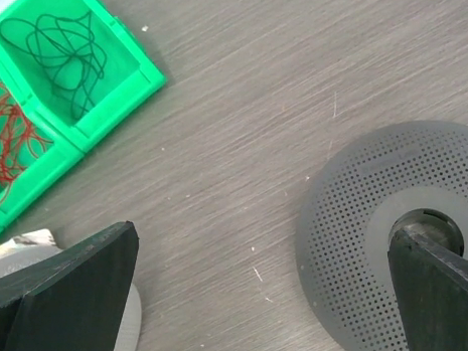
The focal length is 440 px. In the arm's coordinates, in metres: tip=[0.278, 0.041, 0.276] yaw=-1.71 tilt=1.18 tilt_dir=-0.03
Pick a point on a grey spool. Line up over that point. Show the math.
Grey spool: at (424, 167)
Where the gripper would land: (331, 282)
Gap right in the image ~ 0.077 m
Gap up in the image ~ 0.087 m
Image right, in the arm's axes = (cos(yaw), sin(yaw)) = (cos(-1.71), sin(-1.71)) = (-0.139, -0.990)
Image up, in the arm's axes = (-sin(yaw), cos(yaw)) = (0.990, -0.139)
Move = gap right * image right + gap up * image up = 0.077 * (-0.139, -0.990) + 0.087 * (0.990, -0.139) = (0.075, -0.088) m
New position = tip + move = (0.278, 0.041) + (0.075, -0.088) = (0.353, -0.047) m
Length of the move = sqrt(0.075**2 + (-0.088)**2) = 0.116 m
Lined up before the move (within 0.02 m)? 0.116 >= 0.02, so no
